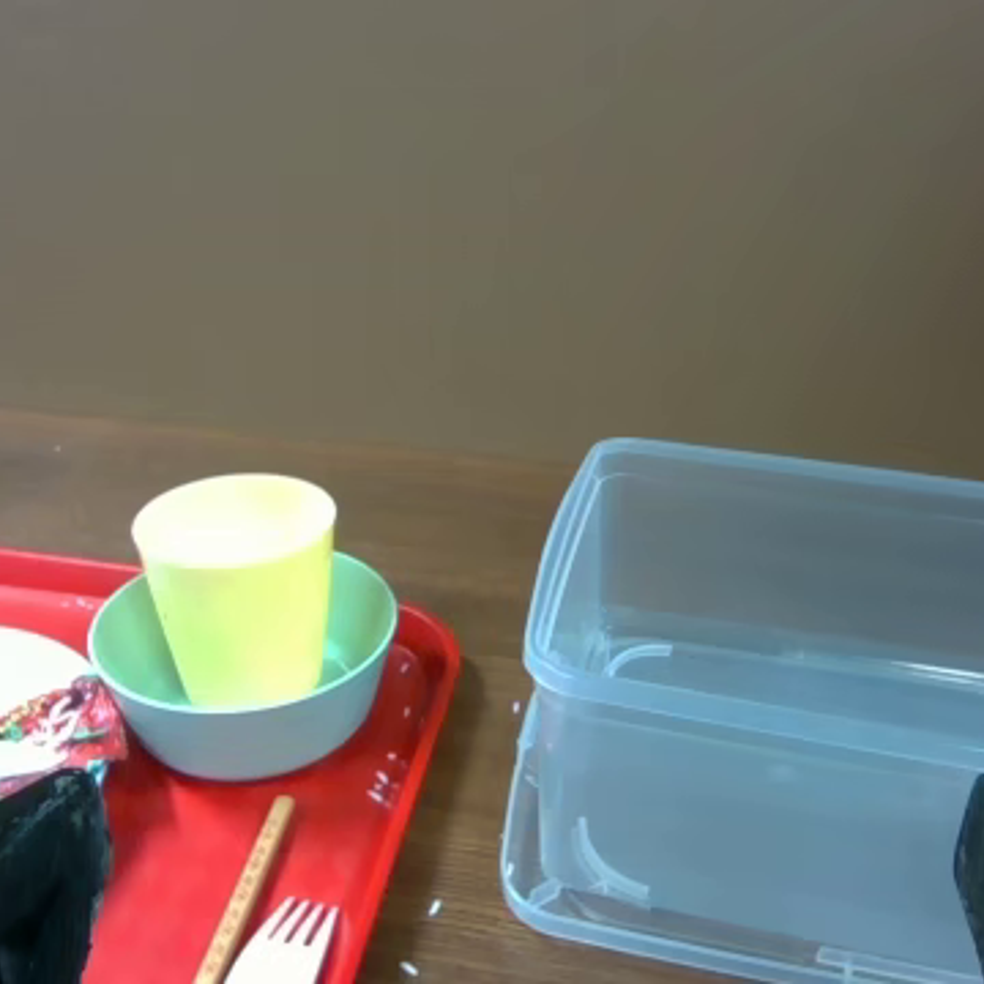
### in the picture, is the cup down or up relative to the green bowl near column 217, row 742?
Up.

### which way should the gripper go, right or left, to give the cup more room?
Right.

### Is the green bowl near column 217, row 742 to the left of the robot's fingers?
Yes.

